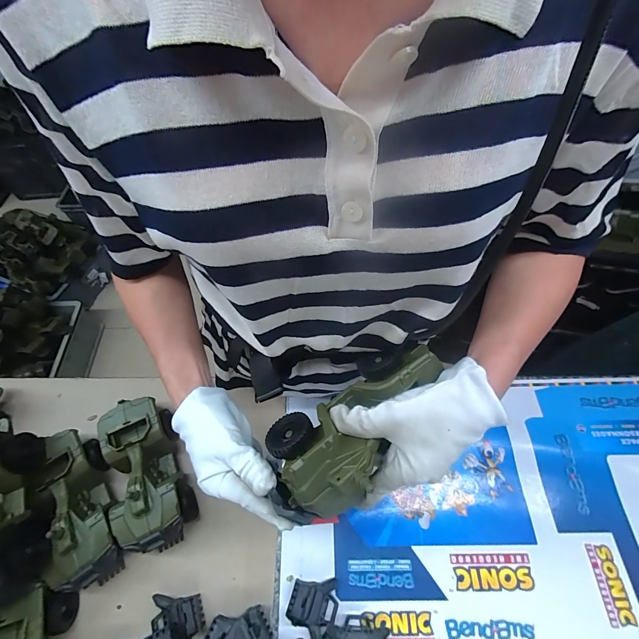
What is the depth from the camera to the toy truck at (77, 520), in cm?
42.6
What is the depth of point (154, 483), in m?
0.403
